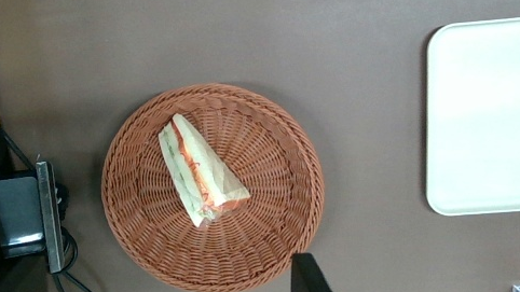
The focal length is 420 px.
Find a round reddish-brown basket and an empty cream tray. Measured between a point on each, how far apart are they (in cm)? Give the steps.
Round reddish-brown basket: at (275, 234), depth ~ 59.3 cm
Empty cream tray: at (502, 115), depth ~ 56.1 cm
Difference in the image plane ~ 34.6 cm
Depth difference = 59.3 - 56.1 = 3.2 cm
Straight-line distance = sqrt(difference in the image plane**2 + depth difference**2) = sqrt(34.6**2 + 3.2**2) = 34.7 cm
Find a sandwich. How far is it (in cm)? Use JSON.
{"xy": [199, 171], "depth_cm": 49.6}
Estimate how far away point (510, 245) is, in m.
0.603
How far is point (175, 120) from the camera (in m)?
0.547
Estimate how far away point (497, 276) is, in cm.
61.4
